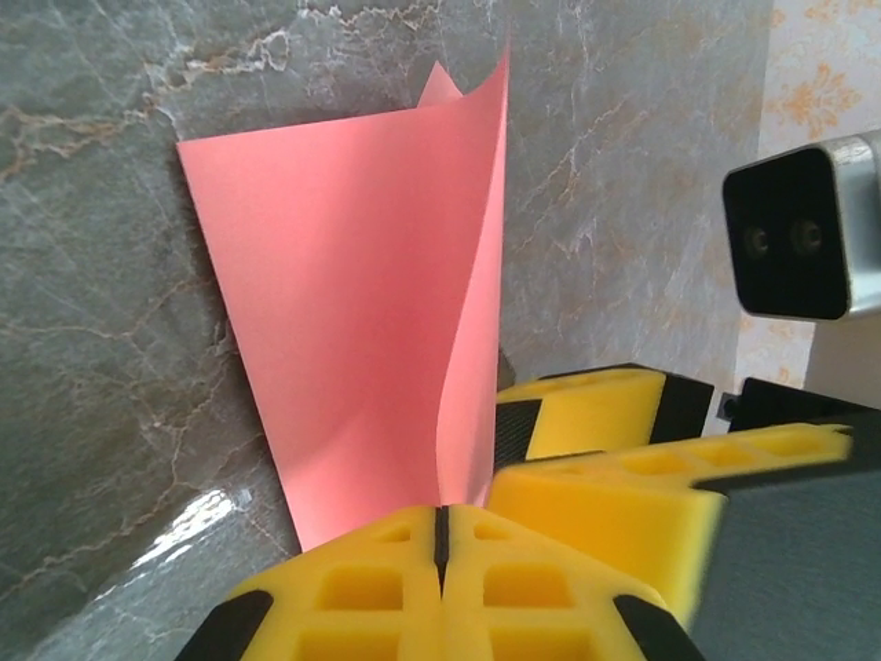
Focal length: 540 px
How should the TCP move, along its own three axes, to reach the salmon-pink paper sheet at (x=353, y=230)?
left: 0.7 inches / up: 1.7 inches / forward: 1.5 inches
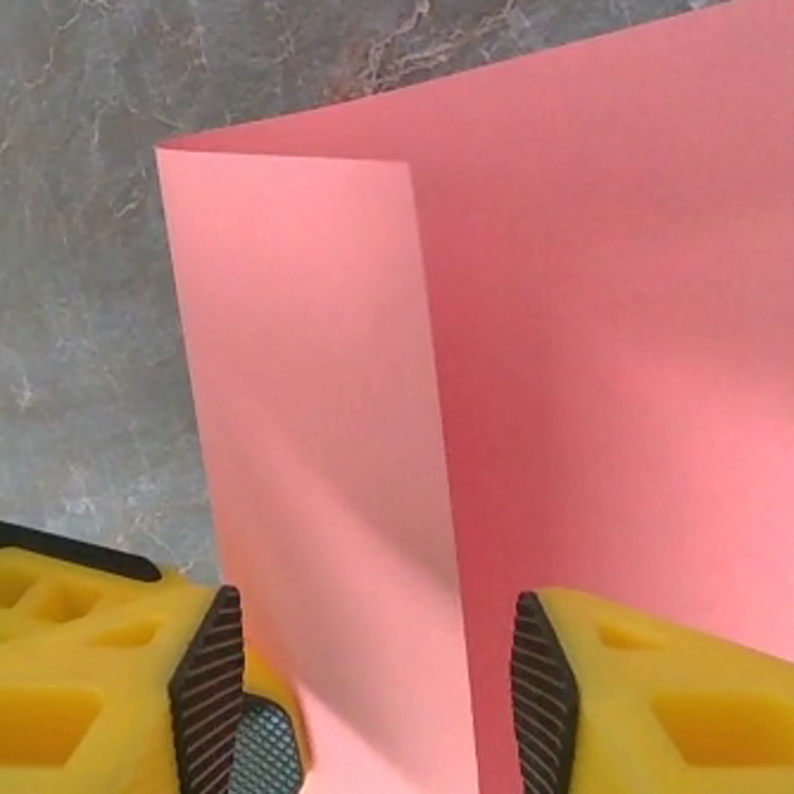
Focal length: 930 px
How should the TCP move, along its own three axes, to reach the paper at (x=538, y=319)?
right: 0.9 inches / up: 0.4 inches / forward: 1.8 inches
